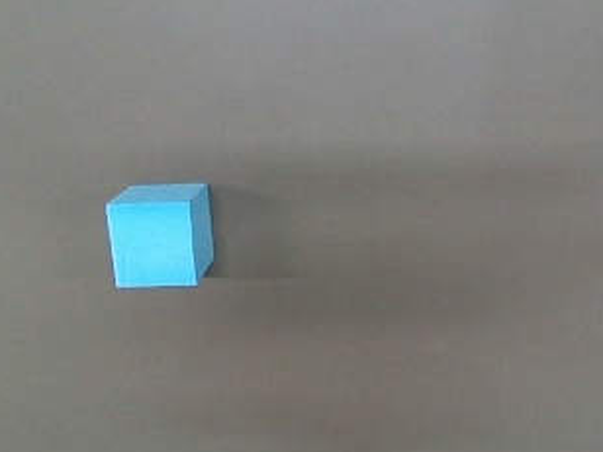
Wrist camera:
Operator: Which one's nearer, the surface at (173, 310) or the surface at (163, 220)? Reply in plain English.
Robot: It looks like the surface at (163, 220) is nearer.
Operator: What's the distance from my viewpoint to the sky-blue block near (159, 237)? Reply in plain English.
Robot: Roughly 0.536 m from the viewpoint.
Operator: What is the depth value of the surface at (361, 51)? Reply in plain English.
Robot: Close to 0.547 m.
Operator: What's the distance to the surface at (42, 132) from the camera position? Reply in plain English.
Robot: The surface at (42, 132) sits about 0.586 m away.
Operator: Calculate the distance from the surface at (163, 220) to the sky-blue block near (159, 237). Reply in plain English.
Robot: It comes to 0.013 m.
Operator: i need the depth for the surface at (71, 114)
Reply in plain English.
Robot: The surface at (71, 114) sits about 0.580 m away.
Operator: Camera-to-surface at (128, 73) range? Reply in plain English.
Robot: Estimated at 0.567 m.
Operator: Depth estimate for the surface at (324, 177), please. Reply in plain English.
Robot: That's 0.577 m.
